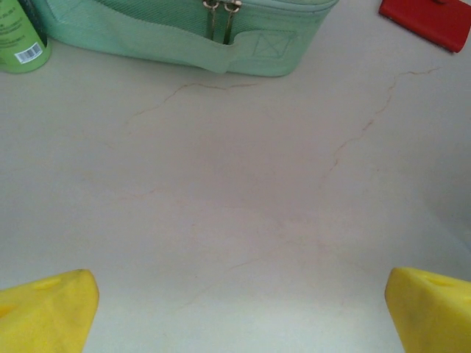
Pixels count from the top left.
Would the red wallet survive a crop that discards the left half of the image? Yes.
To move the red wallet away from the middle of the image, do I slide it right or left? Right.
